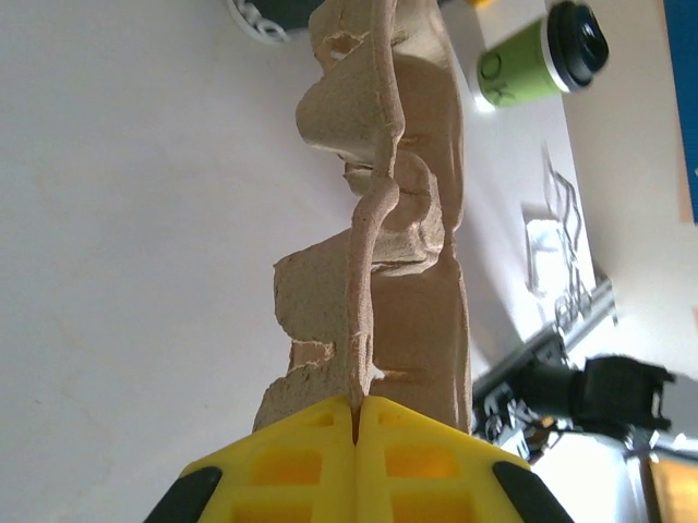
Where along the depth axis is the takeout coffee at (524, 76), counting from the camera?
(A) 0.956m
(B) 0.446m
(B)
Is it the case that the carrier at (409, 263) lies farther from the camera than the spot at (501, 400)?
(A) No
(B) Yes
(A)
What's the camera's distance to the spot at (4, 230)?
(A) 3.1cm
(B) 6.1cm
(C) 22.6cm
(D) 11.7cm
(C)
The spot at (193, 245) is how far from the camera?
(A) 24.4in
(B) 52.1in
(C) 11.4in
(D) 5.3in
(C)
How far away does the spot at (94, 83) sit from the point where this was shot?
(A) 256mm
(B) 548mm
(A)
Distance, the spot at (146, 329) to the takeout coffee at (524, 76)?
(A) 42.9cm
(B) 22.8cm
(A)
